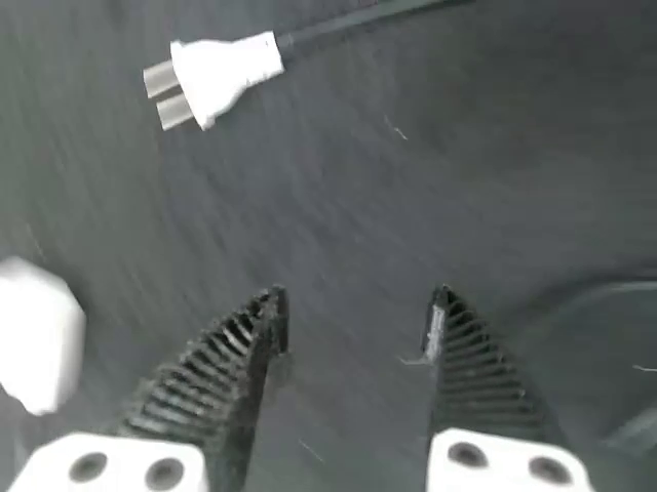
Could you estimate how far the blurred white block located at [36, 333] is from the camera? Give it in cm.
20.6
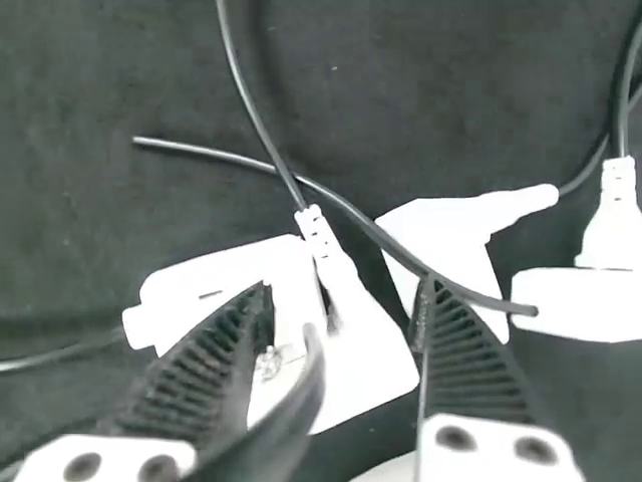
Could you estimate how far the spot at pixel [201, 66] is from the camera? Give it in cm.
13.8
